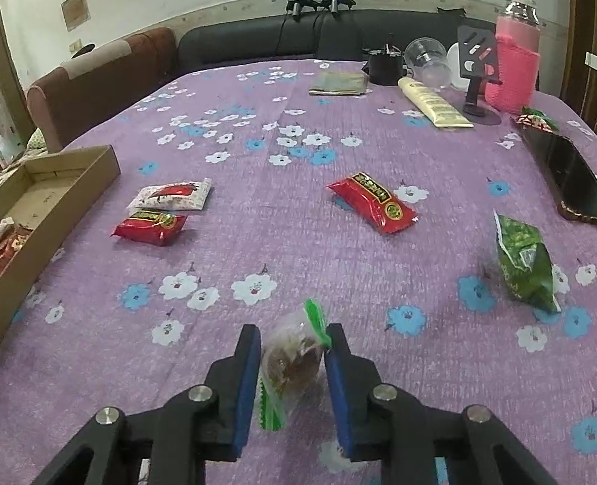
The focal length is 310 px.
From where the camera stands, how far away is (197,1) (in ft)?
4.476

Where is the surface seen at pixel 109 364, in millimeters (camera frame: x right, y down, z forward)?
(-109, 70, 145)

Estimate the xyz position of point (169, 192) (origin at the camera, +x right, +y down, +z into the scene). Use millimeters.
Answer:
(-108, -43, 244)

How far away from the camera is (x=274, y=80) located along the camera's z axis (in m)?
0.513

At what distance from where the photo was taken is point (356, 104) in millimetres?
382

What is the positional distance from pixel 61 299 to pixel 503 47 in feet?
1.827

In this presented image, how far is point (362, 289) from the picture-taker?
17.0 cm

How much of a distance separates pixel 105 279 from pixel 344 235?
174 millimetres

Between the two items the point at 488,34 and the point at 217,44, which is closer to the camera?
the point at 488,34

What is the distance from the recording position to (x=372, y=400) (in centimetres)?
7.3

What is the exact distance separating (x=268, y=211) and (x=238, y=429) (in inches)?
6.97

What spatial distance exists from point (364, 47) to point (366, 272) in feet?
4.464

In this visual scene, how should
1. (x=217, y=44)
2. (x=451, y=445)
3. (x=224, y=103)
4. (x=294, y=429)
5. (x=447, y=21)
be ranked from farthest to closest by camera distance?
(x=217, y=44), (x=447, y=21), (x=224, y=103), (x=294, y=429), (x=451, y=445)

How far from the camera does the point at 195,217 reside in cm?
23.5

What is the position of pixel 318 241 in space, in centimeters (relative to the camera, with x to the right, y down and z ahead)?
(1.3, -0.1, 20.2)

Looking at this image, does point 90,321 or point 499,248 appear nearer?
point 499,248

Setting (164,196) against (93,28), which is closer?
(164,196)

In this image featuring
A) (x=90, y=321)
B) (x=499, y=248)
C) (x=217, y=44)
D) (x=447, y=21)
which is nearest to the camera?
(x=499, y=248)

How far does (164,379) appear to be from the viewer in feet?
0.454

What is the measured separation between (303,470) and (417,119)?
365mm

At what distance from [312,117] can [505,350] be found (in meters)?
0.318

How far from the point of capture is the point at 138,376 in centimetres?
14.0

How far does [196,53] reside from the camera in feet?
4.520
